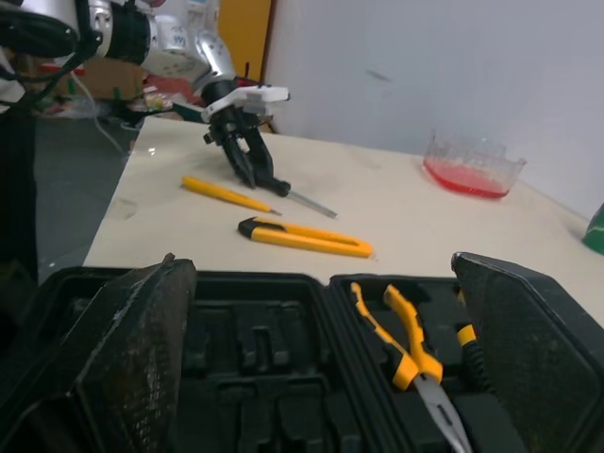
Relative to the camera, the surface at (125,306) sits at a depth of 3 in.
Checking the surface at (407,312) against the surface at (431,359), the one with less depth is the surface at (431,359).
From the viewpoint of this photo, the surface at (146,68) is 17 in away.
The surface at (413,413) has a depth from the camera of 8 in.
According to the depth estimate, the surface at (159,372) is 3 in from the camera.
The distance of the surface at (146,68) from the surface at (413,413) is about 18 in.
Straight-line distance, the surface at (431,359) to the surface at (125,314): 9 in.
